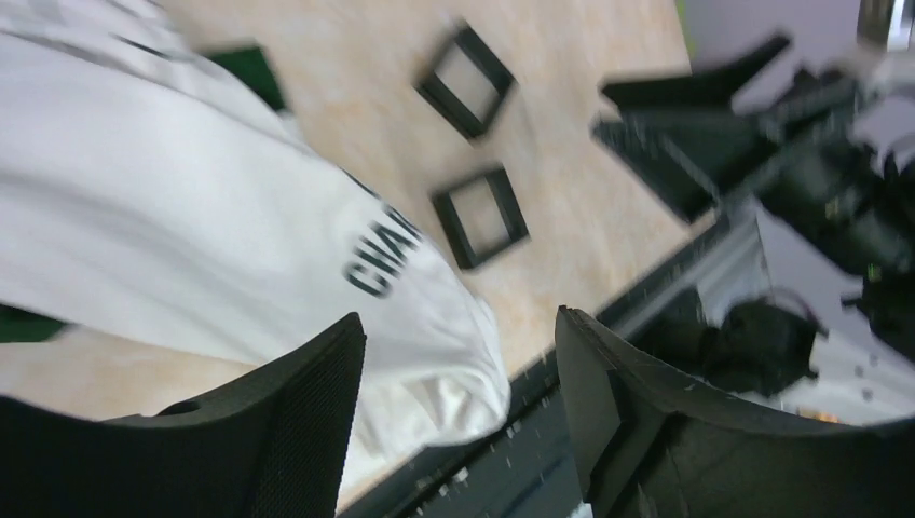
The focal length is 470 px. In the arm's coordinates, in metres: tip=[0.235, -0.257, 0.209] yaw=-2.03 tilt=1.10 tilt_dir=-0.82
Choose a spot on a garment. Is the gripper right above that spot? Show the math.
Garment: pixel (199, 242)
Spot straight below the gripper: (306, 315)
Gap right in the image ≈ -0.062 m
Gap up in the image ≈ 0.038 m
Image right, in the arm's axes = (cos(yaw), sin(yaw)) = (cos(-2.03), sin(-2.03)) = (-0.443, -0.896)
Image up, in the arm's axes = (-sin(yaw), cos(yaw)) = (0.896, -0.443)
Move = gap right × image right + gap up × image up = -0.062 × (-0.443, -0.896) + 0.038 × (0.896, -0.443) = (0.062, 0.039) m
Goal = tip + move = (0.235, -0.257) + (0.062, 0.039) = (0.297, -0.218) m
Distance to move = √(0.062² + 0.039²) = 0.073 m
Lined up (within 0.02 m)? 0.073 ≥ 0.02, so no
